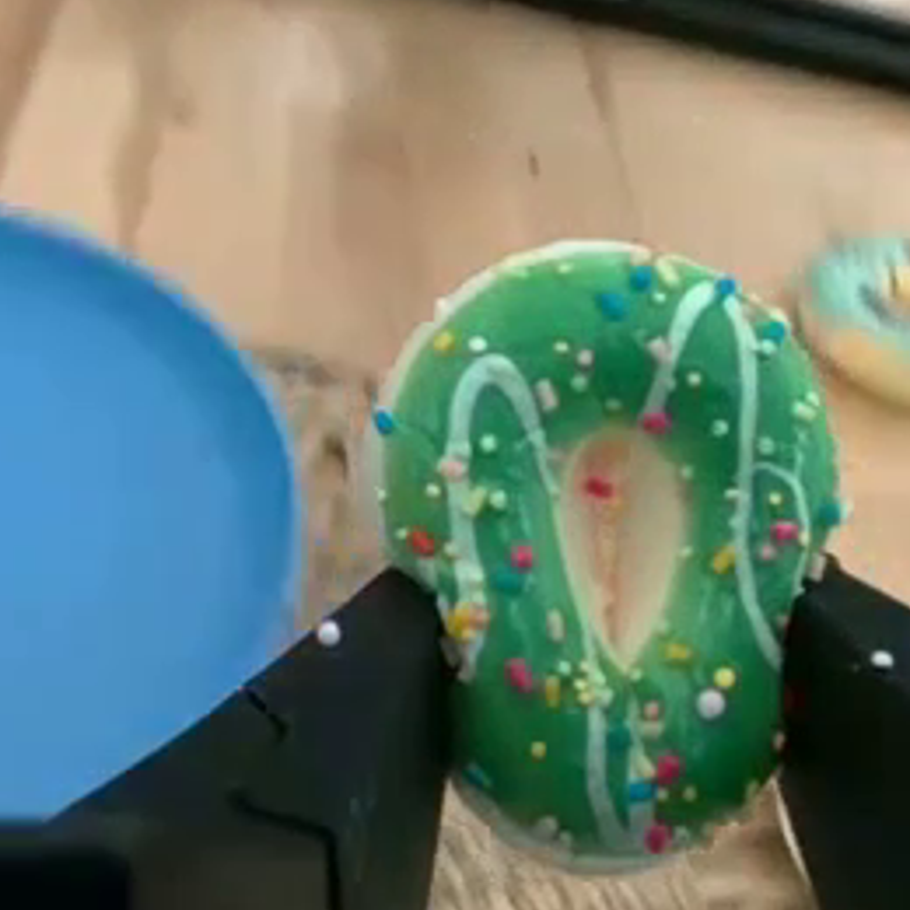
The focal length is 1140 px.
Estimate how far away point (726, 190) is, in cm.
50.4
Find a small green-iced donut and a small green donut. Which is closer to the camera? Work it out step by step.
Small green-iced donut: pixel (603, 432), depth ~ 9.2 cm
Small green donut: pixel (897, 306), depth ~ 42.1 cm
Comparison: 9.2 < 42.1
Closer: small green-iced donut
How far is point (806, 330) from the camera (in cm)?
43.1
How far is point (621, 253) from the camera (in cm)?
9.4
